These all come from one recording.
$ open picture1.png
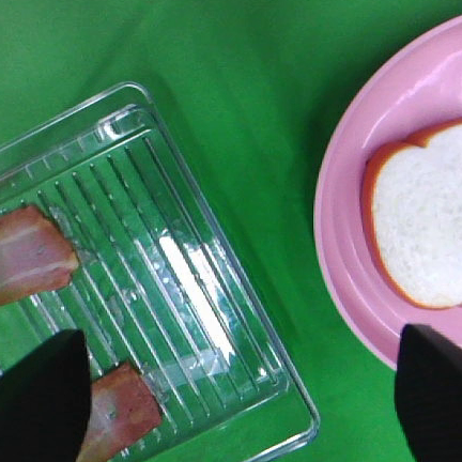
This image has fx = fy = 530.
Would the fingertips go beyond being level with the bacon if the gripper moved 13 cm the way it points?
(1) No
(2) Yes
(1)
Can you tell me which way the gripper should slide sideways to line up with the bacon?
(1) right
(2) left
(2)
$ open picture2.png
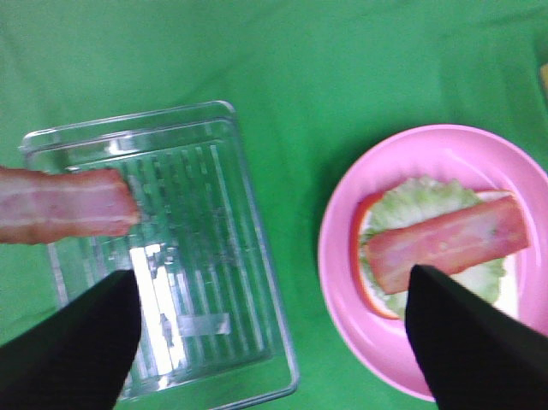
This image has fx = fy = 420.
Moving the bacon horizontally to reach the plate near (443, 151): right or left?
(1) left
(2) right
(2)
